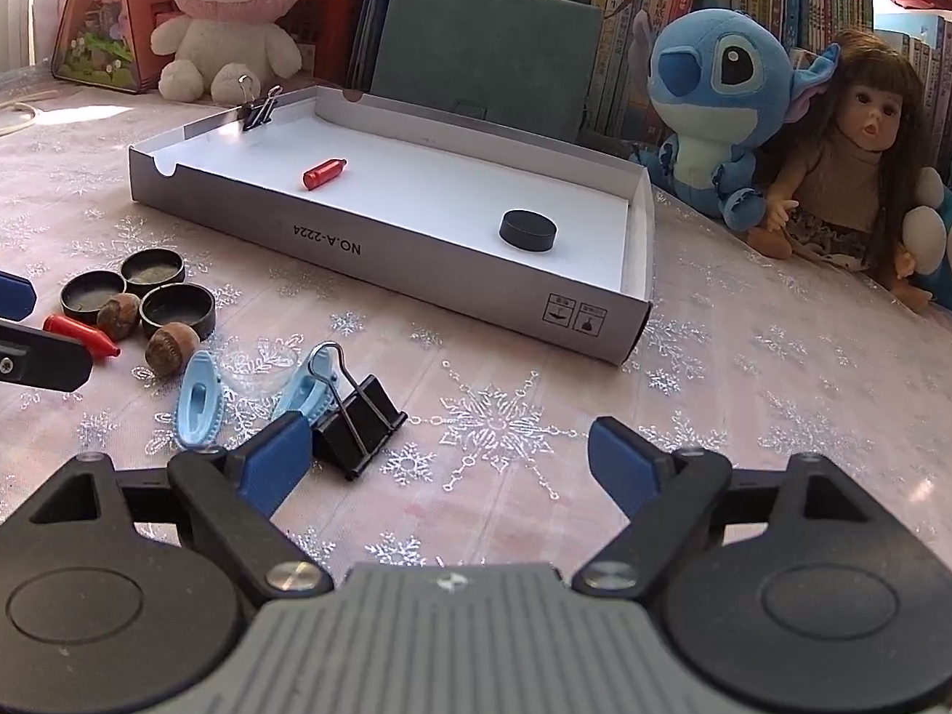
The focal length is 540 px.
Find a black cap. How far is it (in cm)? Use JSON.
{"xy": [528, 230], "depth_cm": 31.4}
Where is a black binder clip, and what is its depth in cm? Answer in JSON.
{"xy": [360, 423], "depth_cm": 17.5}
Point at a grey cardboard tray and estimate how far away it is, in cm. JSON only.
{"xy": [389, 256], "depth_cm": 24.9}
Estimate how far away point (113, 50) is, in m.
0.500
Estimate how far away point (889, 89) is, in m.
0.334
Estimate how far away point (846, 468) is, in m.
0.199
